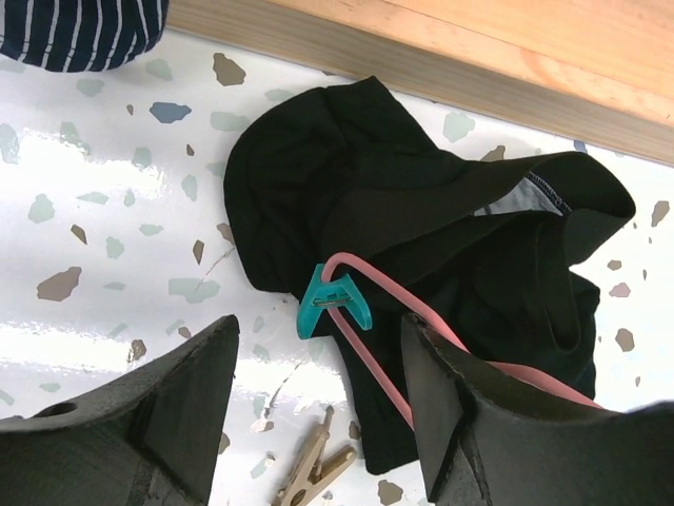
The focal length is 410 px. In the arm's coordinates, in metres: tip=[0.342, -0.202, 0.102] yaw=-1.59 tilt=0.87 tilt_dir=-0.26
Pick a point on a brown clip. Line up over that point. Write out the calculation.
Brown clip: pixel (312, 474)
Spot straight below the gripper: (284, 298)
Gap right in the image ≈ 0.015 m
Gap up in the image ≈ -0.103 m
Image right, in the arm's axes = (cos(yaw), sin(yaw)) = (cos(-1.59), sin(-1.59)) = (-0.019, -1.000)
Image up, in the arm's axes = (-sin(yaw), cos(yaw)) = (1.000, -0.019)
Move = gap right · image right + gap up · image up = 0.015 · (-0.019, -1.000) + (-0.103) · (1.000, -0.019) = (-0.103, -0.013) m
New position = tip + move = (0.342, -0.202) + (-0.103, -0.013) = (0.239, -0.215) m
Distance to move = √((-0.103)² + (-0.013)²) = 0.104 m
Lined up already (within 0.02 m)? 0.104 ≥ 0.02, so no
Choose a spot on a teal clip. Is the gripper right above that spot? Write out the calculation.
Teal clip: pixel (340, 292)
Spot straight below the gripper: (284, 298)
Gap right in the image ≈ 0.014 m
Gap up in the image ≈ 0.009 m
Image right, in the arm's axes = (cos(yaw), sin(yaw)) = (cos(-1.59), sin(-1.59)) = (-0.019, -1.000)
Image up, in the arm's axes = (-sin(yaw), cos(yaw)) = (1.000, -0.019)
Move = gap right · image right + gap up · image up = 0.014 · (-0.019, -1.000) + 0.009 · (1.000, -0.019) = (0.009, -0.014) m
New position = tip + move = (0.342, -0.202) + (0.009, -0.014) = (0.351, -0.216) m
Distance to move = √(0.009² + (-0.014)²) = 0.017 m
Lined up (within 0.02 m)? 0.017 < 0.02, so yes
